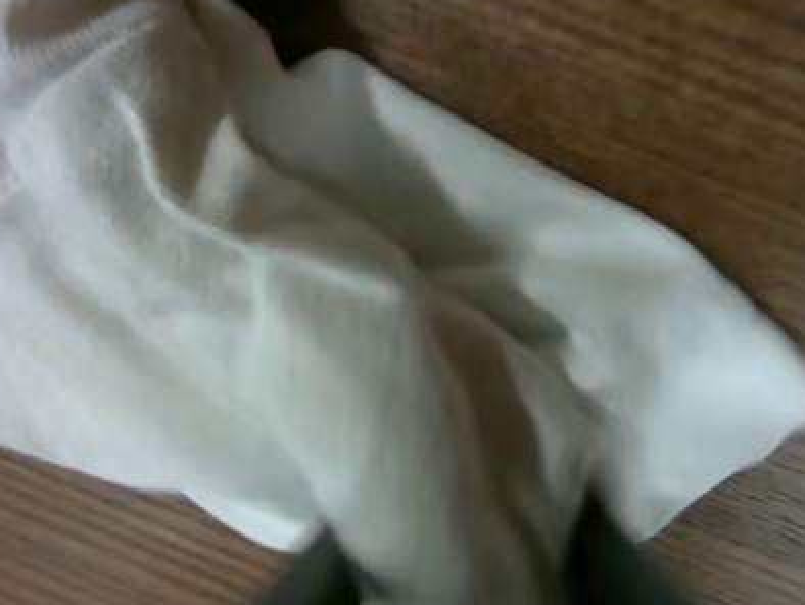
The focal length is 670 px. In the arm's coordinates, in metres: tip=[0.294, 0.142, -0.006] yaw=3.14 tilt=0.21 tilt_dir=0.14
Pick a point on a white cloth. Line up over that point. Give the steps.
White cloth: at (215, 283)
Where the gripper would land: (482, 527)
Gap right in the image ≈ -0.030 m
Gap up in the image ≈ 0.039 m
Image right, in the arm's axes = (cos(yaw), sin(yaw)) = (cos(3.14), sin(3.14)) = (-1.000, 0.002)
Image up, in the arm's axes = (-sin(yaw), cos(yaw)) = (-0.002, -1.000)
Move = gap right × image right + gap up × image up = -0.030 × (-1.000, 0.002) + 0.039 × (-0.002, -1.000) = (0.030, -0.039) m
New position = tip + move = (0.294, 0.142) + (0.030, -0.039) = (0.324, 0.103) m
Distance to move = √(0.030² + (-0.039)²) = 0.049 m
Lined up to begin with (within 0.02 m)? 0.049 ≥ 0.02, so no
